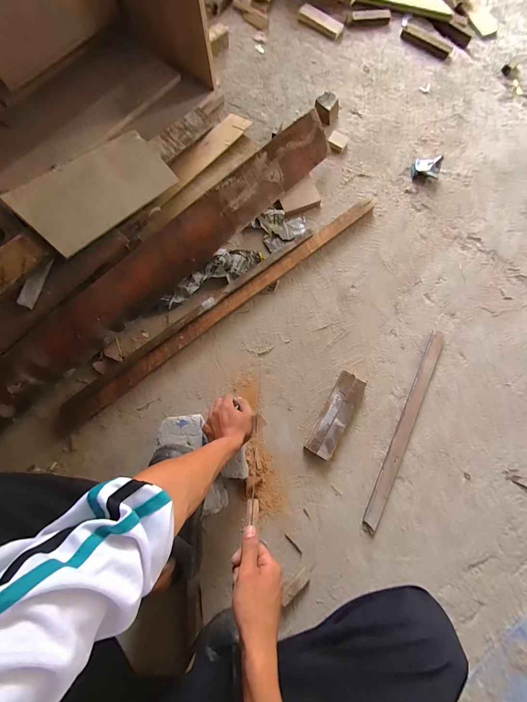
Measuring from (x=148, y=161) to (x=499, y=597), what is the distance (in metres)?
1.27

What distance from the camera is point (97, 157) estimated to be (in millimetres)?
658

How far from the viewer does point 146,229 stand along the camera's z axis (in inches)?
28.84

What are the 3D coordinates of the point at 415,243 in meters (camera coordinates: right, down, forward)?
(0.424, -0.299, 0.781)

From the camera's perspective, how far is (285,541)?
24.24 inches

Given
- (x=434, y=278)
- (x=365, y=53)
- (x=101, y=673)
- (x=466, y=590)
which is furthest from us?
(x=365, y=53)

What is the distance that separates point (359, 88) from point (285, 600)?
1432mm

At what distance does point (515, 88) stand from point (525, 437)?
1148 millimetres

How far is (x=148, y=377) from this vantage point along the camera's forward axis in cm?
68.5

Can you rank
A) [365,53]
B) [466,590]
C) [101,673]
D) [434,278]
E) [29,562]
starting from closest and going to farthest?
1. [29,562]
2. [101,673]
3. [466,590]
4. [434,278]
5. [365,53]

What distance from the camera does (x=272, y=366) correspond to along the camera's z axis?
706 millimetres

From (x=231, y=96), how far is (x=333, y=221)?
1.883 ft

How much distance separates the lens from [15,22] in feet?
2.40

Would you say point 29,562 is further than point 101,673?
No

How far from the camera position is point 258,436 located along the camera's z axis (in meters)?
0.66

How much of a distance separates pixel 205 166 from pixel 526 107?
1.06 metres

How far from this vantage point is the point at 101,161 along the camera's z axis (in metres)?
0.66

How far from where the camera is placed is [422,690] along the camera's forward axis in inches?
13.25

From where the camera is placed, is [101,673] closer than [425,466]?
Yes

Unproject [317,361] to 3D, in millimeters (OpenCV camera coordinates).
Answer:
(137, 26, 710)

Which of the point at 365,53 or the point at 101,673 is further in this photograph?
the point at 365,53

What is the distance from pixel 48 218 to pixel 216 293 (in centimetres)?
37.0

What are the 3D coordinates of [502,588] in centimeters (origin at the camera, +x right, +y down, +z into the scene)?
(51.0, 50.8, 60.1)
